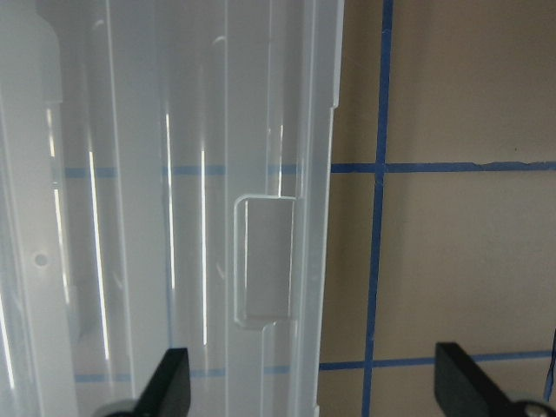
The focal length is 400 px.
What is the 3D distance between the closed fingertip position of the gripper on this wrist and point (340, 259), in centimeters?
31.1

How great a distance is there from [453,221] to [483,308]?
12.3 cm

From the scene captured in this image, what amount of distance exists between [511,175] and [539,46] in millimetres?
139

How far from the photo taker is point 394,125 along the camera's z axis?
1.424 ft

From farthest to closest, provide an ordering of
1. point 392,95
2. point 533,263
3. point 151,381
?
point 533,263 > point 392,95 > point 151,381

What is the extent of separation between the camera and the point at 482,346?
1.677 feet

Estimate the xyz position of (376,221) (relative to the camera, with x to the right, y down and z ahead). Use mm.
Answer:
(110, 15, 459)

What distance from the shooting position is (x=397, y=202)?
45.5cm

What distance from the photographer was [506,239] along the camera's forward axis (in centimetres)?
47.7

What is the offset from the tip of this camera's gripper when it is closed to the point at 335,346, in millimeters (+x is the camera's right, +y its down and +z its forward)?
(57, 111, 334)

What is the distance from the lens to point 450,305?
0.49m

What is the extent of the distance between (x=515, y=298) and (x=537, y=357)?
0.10 meters

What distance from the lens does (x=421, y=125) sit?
0.44 metres

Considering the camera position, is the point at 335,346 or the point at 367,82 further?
the point at 335,346

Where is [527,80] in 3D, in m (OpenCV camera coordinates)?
(0.267, -0.138, 0.434)

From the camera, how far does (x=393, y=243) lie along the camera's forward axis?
1.532 ft

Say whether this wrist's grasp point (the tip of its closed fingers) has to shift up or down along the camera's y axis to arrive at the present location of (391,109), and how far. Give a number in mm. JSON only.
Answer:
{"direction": "up", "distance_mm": 162}

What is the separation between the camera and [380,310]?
0.49 meters

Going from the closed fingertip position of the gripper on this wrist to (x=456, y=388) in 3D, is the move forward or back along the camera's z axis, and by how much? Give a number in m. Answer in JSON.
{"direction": "back", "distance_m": 0.032}

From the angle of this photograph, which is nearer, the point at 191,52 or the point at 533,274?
the point at 191,52

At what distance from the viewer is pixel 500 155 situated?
0.45m

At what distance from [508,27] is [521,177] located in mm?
164

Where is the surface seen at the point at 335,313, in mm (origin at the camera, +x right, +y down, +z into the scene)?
(67, 125, 483)

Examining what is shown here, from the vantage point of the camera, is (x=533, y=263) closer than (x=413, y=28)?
No

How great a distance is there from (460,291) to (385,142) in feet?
0.68

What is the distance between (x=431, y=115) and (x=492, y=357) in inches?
12.66

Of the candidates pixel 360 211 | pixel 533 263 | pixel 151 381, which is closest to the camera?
pixel 151 381
